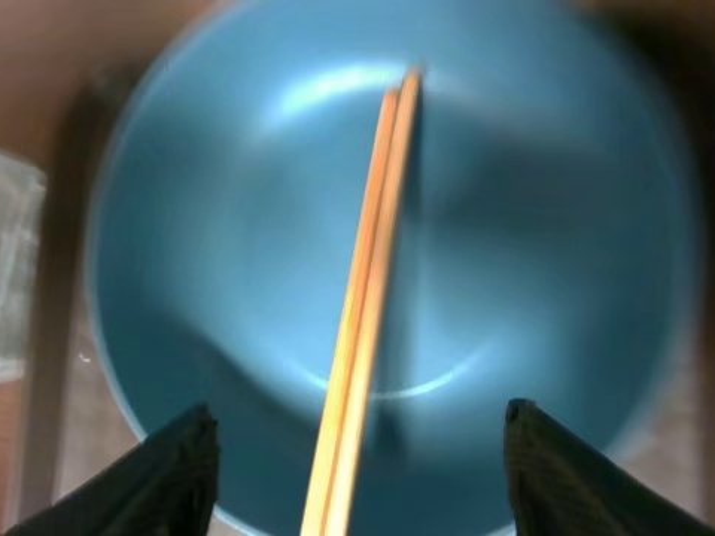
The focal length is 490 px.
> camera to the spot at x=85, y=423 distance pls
0.231 meters
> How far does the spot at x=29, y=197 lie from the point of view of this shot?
0.235 meters
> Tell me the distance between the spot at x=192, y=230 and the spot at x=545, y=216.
0.148 meters
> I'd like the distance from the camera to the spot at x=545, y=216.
0.185 meters
